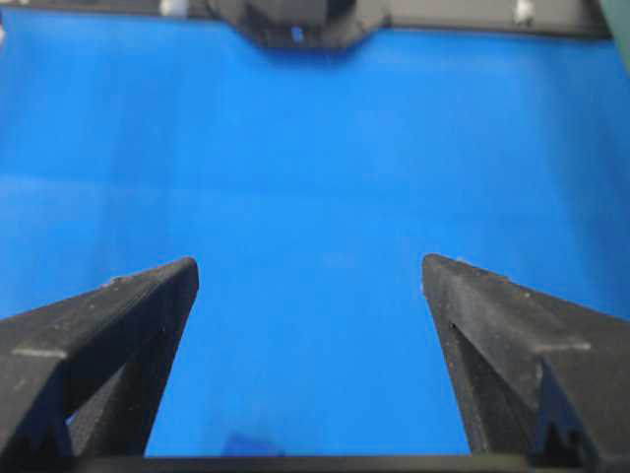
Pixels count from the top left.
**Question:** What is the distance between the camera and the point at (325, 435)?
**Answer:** 17.7 in

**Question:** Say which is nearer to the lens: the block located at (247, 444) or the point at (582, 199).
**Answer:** The block located at (247, 444)

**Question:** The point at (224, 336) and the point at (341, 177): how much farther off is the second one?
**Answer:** 3.9 in

